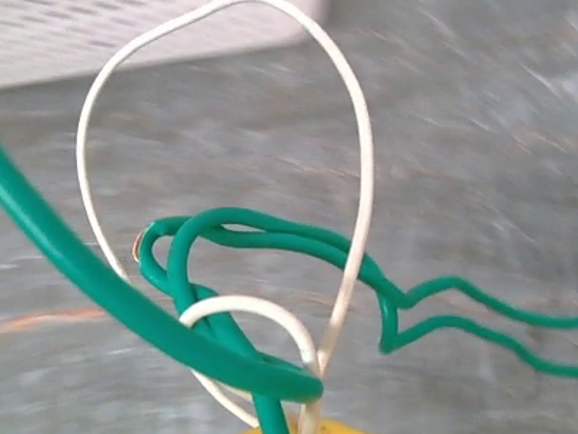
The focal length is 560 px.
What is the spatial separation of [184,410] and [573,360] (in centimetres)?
14.6

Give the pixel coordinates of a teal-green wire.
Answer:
(13, 177)

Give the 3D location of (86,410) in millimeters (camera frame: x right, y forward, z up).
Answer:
(-84, 230, -80)

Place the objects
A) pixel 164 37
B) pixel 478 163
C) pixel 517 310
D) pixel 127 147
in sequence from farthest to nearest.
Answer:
pixel 127 147
pixel 164 37
pixel 478 163
pixel 517 310

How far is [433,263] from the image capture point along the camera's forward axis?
0.700 ft

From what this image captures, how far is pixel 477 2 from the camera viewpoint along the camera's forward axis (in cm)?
24.7

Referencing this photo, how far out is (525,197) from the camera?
0.697 feet

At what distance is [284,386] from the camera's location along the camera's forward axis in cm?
6.4

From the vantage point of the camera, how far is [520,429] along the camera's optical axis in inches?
7.33

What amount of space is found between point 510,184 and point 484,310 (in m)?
0.051

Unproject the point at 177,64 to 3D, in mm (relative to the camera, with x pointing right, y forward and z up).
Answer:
(-55, 279, 75)

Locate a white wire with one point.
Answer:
[366, 156]

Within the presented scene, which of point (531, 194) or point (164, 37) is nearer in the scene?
point (531, 194)

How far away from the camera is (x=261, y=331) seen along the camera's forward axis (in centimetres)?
22.2

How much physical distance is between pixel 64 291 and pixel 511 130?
8.06 inches

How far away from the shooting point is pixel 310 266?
22.6 centimetres

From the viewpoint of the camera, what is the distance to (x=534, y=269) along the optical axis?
0.666 feet

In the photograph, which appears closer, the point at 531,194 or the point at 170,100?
the point at 531,194

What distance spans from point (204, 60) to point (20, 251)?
0.127 meters
